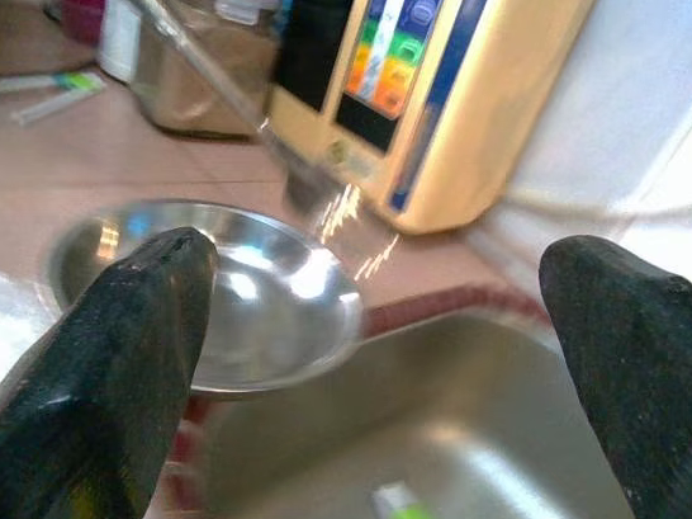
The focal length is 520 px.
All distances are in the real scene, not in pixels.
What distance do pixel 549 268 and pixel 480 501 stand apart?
375mm

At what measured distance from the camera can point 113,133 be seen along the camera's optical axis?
0.440m

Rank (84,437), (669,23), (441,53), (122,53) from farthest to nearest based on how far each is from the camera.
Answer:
(122,53) → (669,23) → (441,53) → (84,437)

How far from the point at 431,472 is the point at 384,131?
11.02 inches

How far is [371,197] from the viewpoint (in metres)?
0.421

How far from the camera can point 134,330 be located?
67 mm

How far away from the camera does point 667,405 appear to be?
6.7 cm

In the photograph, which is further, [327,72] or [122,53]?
[122,53]

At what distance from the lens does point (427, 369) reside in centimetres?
40.8

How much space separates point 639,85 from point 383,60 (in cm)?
21.9

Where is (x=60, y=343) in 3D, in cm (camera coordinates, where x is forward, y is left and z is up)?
(6.4, 3.6, -1.0)

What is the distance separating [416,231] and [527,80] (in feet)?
0.481

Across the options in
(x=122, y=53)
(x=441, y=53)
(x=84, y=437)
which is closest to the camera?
(x=84, y=437)

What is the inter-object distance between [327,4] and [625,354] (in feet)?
1.391

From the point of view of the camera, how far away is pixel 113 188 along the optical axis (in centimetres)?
36.8

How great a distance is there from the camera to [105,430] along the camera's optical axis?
6.0cm

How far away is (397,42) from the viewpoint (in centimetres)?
37.8

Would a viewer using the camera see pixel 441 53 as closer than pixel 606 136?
Yes

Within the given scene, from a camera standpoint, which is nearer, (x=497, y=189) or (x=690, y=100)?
(x=690, y=100)

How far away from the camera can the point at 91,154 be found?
40.0cm

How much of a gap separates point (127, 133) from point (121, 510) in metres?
0.442

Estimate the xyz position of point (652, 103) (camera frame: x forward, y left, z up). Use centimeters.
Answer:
(41.4, -25.3, 12.9)

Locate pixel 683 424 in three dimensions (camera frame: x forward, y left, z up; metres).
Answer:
(0.064, -0.042, -0.020)
